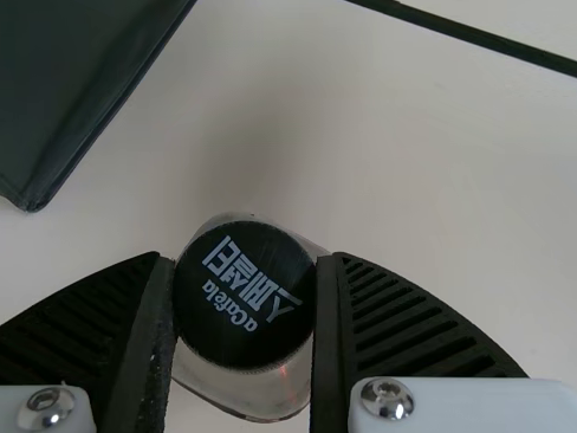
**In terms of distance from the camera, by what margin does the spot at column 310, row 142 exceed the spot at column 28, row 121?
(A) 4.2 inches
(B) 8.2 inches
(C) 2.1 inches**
(C)

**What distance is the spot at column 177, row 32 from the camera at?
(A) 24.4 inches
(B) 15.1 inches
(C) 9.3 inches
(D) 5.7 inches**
(B)

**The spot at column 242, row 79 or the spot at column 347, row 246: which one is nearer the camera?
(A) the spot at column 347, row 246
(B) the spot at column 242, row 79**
(A)

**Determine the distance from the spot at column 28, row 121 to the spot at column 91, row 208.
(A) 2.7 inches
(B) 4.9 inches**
(A)

